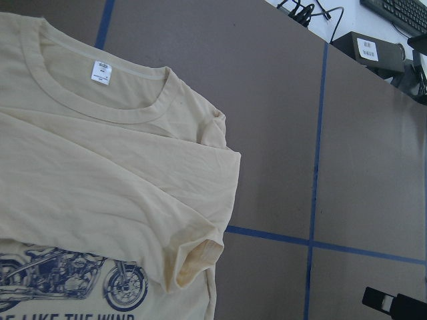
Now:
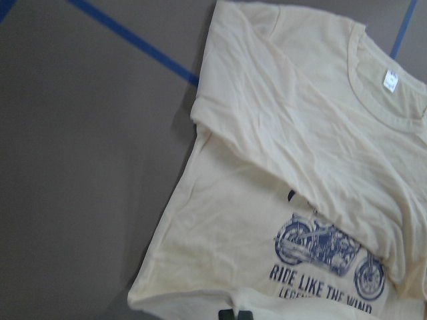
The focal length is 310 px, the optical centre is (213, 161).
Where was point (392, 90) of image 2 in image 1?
[106, 82]
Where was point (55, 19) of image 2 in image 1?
out of view
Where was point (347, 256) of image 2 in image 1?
[88, 274]
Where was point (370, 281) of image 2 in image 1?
[127, 289]
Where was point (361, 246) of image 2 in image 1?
[104, 258]
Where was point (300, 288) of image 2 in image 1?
out of view
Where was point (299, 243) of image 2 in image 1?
[6, 283]
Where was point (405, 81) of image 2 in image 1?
[124, 69]
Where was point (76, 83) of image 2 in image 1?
out of view
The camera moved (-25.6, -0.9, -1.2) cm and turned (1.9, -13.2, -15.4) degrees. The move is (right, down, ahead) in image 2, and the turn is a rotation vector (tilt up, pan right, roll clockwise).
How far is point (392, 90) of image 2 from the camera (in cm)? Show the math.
Match in image 1: (106, 82)
Lens distortion: small
Corrected for the turn = (106, 82) rotated by (-1.9, 13.2, 15.4) degrees = (203, 81)
Disparity in x = 203 - 392 = -189 px
Pixels from centre = 203 - 213 = -10 px
Depth = (focal length · move right - pixels from centre · move ahead) / disparity = (310 · (-25.6) - (-10) · (-1.2)) / (-189) = (-7936 - 12) / (-189) = -7948 / (-189) = 42.1 cm
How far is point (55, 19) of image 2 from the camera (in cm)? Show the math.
Match in image 1: out of view, so can't triangulate
Estimated depth ≈ 28.5 cm
